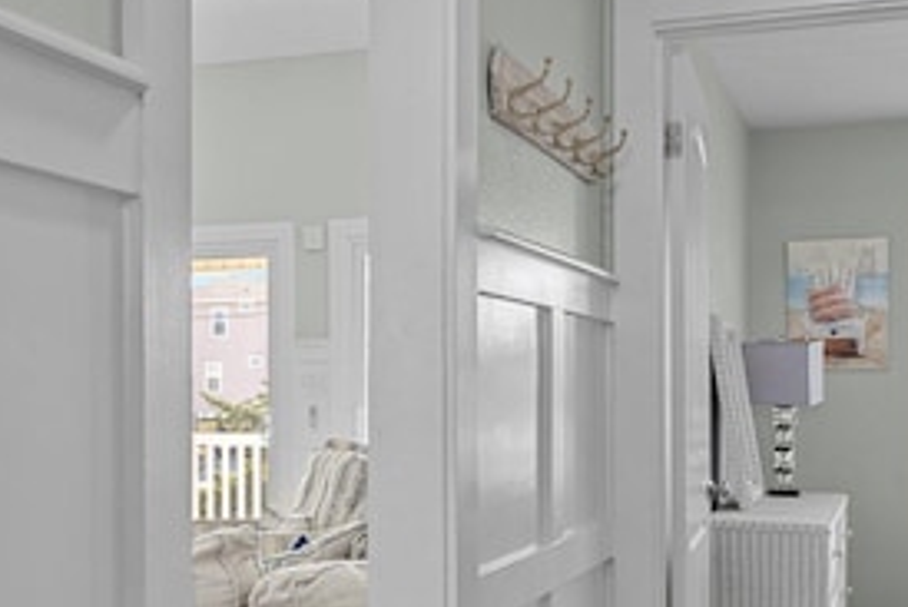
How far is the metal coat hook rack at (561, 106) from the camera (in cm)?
251.2
